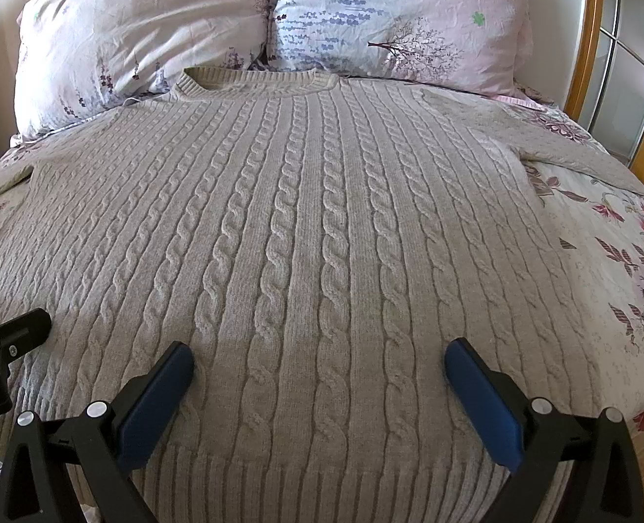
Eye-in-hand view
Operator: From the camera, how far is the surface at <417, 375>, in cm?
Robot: 10.4 cm.
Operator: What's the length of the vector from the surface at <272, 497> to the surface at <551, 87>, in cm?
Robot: 77.7 cm.
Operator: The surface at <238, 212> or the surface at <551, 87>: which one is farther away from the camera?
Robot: The surface at <551, 87>.
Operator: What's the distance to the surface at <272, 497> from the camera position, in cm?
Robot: 7.5 cm.
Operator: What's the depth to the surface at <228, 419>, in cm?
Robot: 9.3 cm.
